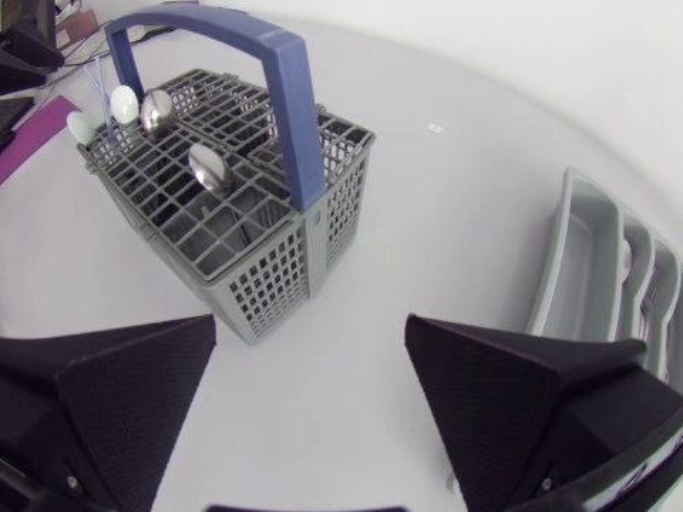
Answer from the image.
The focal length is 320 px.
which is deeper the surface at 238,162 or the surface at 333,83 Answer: surface at 333,83
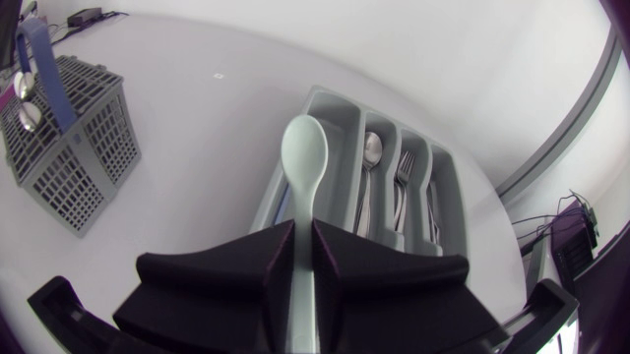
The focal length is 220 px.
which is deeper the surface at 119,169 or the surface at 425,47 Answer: surface at 425,47
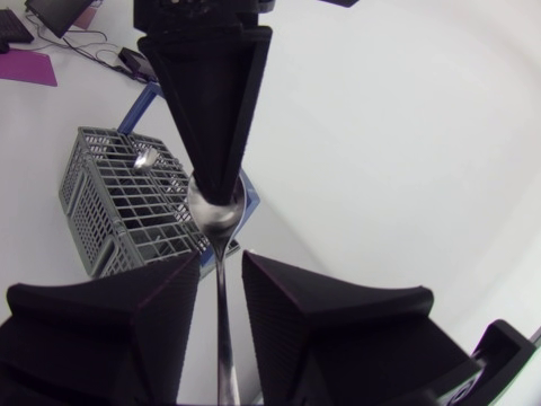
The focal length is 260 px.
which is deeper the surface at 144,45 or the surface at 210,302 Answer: surface at 210,302
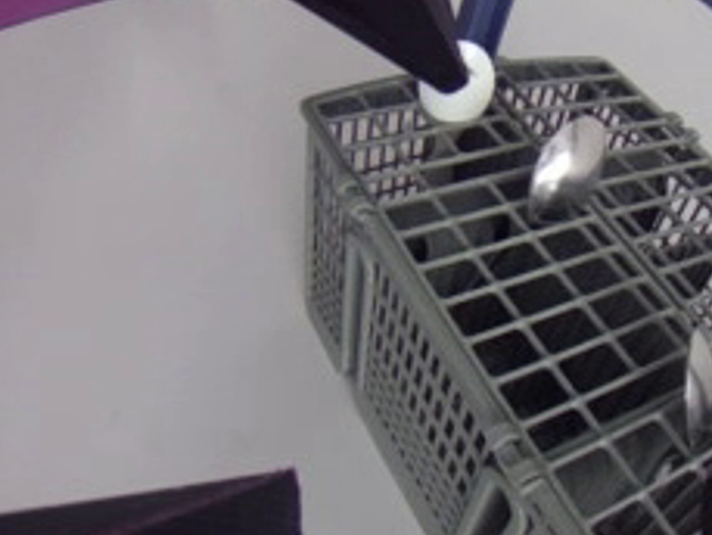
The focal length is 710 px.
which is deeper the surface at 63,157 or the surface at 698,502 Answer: surface at 63,157
